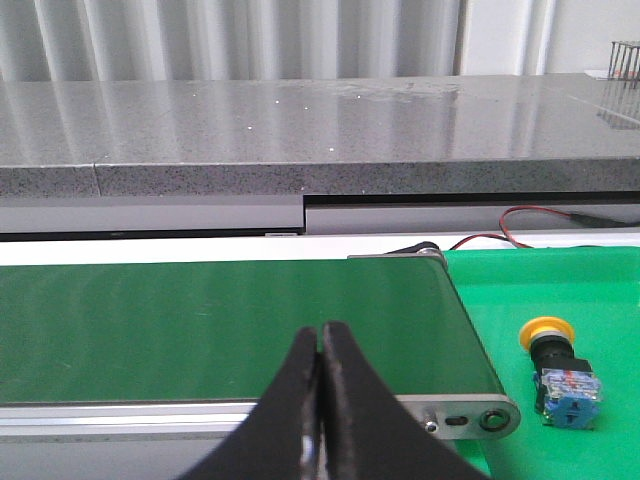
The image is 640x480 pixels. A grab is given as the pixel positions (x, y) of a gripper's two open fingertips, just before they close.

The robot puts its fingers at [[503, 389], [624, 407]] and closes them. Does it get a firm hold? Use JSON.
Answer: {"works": true}

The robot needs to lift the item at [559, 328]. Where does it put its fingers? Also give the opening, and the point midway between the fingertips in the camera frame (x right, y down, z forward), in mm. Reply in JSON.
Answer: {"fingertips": [[512, 374], [606, 393]], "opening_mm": 60, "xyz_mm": [169, 109, 348]}

